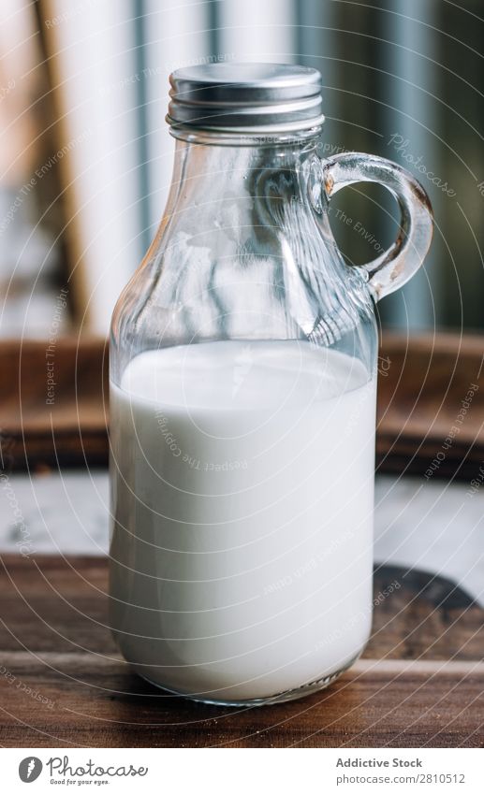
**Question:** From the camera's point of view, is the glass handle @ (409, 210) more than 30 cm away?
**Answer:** yes

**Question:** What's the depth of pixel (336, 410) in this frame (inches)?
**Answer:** roughly 18.6 in

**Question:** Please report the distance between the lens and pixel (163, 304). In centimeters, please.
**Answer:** roughly 48.5 cm

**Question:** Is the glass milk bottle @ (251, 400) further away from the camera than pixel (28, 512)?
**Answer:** no

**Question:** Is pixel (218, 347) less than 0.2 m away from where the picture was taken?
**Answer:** no

